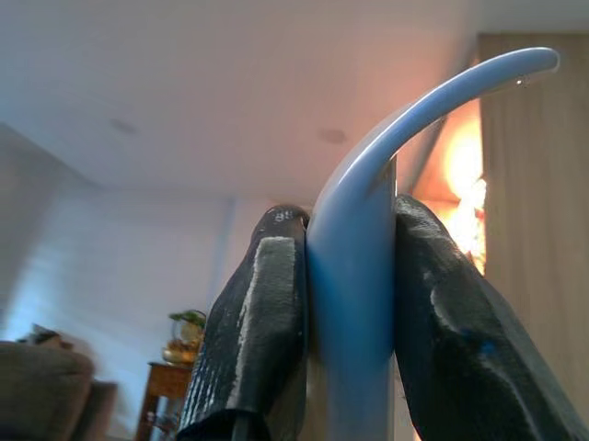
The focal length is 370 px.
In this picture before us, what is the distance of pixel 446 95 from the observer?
7.1cm

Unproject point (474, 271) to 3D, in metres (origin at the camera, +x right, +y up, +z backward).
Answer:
(0.032, -0.010, -0.067)

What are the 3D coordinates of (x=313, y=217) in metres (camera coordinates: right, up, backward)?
(0.004, 0.000, -0.078)

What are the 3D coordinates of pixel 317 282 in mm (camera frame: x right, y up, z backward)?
(5, -14, -75)

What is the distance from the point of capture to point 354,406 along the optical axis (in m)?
0.078

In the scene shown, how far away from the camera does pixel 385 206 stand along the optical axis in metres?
0.074

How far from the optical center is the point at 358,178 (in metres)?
0.071

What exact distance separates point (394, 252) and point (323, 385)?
3.5 centimetres

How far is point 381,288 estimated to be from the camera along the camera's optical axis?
0.074m

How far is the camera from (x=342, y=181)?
7.4 centimetres

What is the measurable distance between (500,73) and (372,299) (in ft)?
0.159

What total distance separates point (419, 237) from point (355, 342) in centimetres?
2.5

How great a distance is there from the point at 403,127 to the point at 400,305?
0.115 ft

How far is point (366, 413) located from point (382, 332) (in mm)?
18

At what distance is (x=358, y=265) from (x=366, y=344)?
0.016 meters

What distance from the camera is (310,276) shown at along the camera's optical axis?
76 mm

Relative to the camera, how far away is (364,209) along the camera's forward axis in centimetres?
7.2

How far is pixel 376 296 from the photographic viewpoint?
7.4 cm
